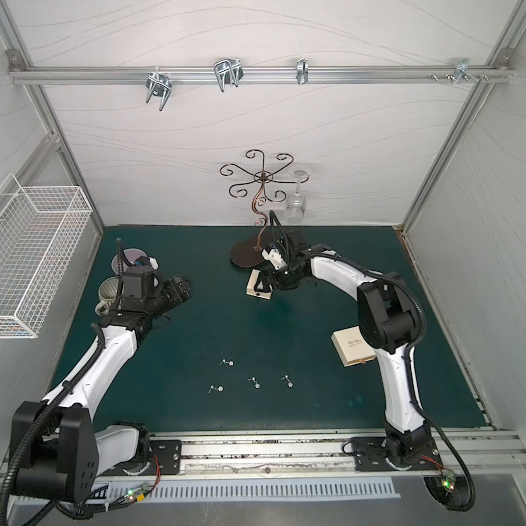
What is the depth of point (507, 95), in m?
0.817
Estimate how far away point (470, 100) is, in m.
0.896
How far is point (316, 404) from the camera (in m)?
0.832
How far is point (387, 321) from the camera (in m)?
0.599
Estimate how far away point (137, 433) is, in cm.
64.9
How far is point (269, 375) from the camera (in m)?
0.873
